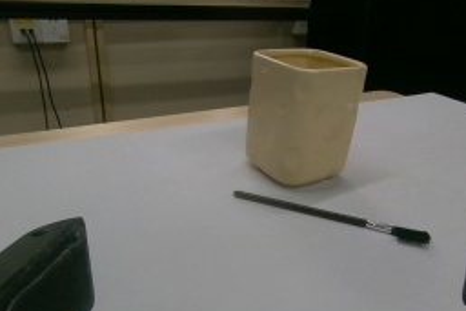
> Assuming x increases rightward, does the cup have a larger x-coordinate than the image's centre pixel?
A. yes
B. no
A
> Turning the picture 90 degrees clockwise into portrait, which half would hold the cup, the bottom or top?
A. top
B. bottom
B
